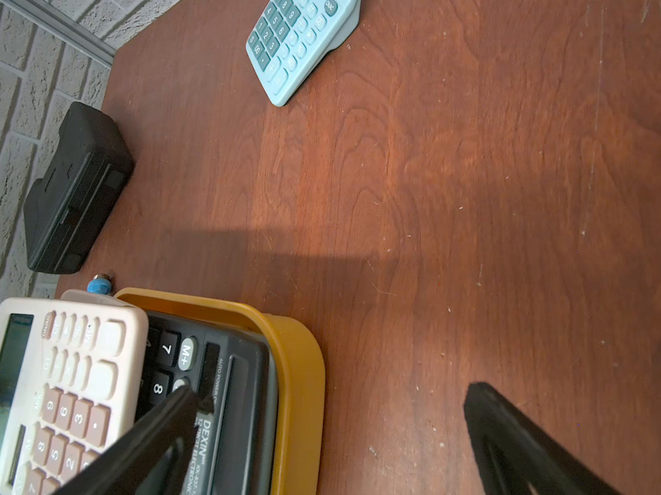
Q: Which is closer to where the photo was taken from, the black calculator located at <225, 385> or the black moulded case located at <76, 192>? Answer in a sentence.
A: That would be the black calculator.
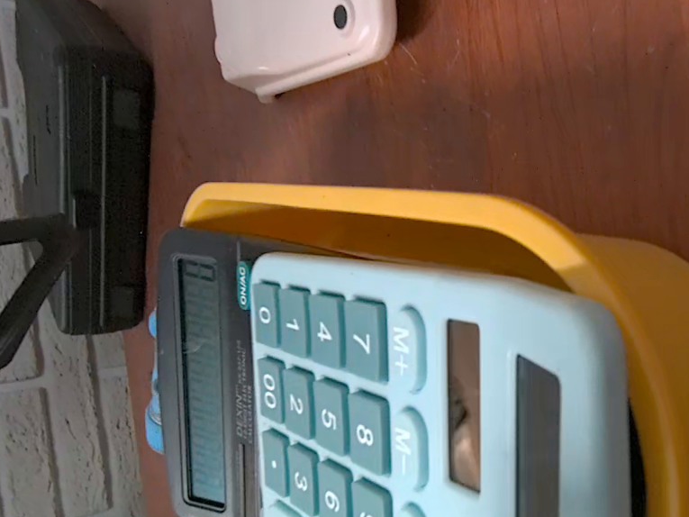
Q: Which is closer to where the photo was taken from, the surface at <239, 78> or the surface at <276, 292>? Answer in a sentence.
A: That would be the surface at <276, 292>.
